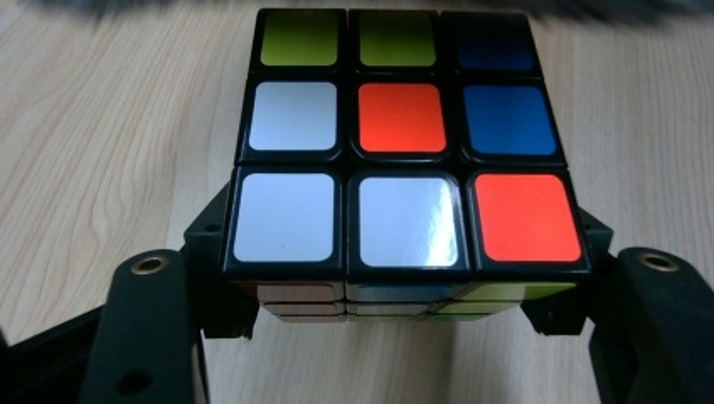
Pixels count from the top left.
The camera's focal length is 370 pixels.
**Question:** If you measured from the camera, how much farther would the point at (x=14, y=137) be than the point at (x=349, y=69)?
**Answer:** 110 millimetres

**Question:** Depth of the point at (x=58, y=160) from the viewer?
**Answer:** 181 millimetres

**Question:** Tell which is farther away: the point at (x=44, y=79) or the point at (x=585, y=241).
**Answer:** the point at (x=44, y=79)

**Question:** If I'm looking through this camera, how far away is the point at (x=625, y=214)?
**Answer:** 140 millimetres

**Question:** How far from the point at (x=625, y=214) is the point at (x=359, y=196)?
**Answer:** 125 millimetres

